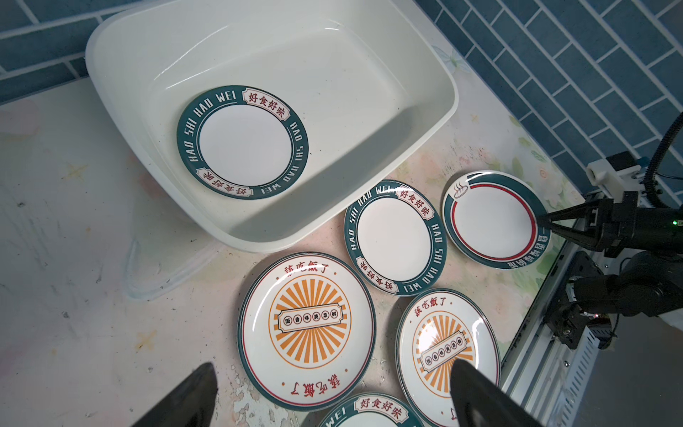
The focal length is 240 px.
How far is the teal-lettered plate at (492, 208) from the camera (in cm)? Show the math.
True span ≈ 18.2 cm
Edges: (483, 171), (509, 268)
Span in the image = √((509 − 483)² + (268 − 171)²) = 100 px
Depth = focal length × true span / span in the image = 240 × 18.2 / 100 = 43.7 cm
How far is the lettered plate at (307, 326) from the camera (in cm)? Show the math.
True span ≈ 17.9 cm
Edges: (238, 331), (375, 331)
Span in the image = 375 − 238 = 137 px
Depth = focal length × true span / span in the image = 240 × 17.9 / 137 = 31.4 cm
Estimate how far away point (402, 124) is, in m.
0.459
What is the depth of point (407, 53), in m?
0.431
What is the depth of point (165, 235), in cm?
30.5
